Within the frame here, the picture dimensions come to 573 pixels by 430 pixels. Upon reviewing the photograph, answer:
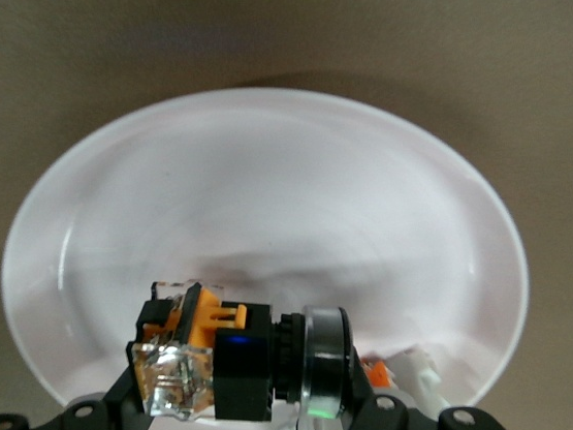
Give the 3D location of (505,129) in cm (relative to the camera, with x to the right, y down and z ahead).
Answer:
(7.0, -2.7, 13.0)

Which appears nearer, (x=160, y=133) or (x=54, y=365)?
(x=160, y=133)

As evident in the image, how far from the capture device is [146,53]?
11.5 cm

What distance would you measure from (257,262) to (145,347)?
0.05 metres

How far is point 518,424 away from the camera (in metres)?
0.21

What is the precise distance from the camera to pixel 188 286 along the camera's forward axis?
0.450 feet

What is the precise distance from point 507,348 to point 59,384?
17.7cm

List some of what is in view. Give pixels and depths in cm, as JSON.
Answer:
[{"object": "orange switch", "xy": [211, 357], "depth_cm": 11.8}]

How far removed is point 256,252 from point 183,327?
41 mm

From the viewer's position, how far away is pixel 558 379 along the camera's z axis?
192 mm

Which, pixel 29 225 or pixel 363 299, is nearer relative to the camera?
pixel 29 225

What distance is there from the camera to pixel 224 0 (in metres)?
0.11

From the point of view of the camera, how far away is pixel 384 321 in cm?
16.7

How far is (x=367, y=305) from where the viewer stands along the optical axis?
16.3 centimetres

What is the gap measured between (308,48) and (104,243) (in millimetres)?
97

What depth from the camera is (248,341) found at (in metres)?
0.12

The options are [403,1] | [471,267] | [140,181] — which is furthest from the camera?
[471,267]

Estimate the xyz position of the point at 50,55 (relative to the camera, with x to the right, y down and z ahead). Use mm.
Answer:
(-70, -47, 114)
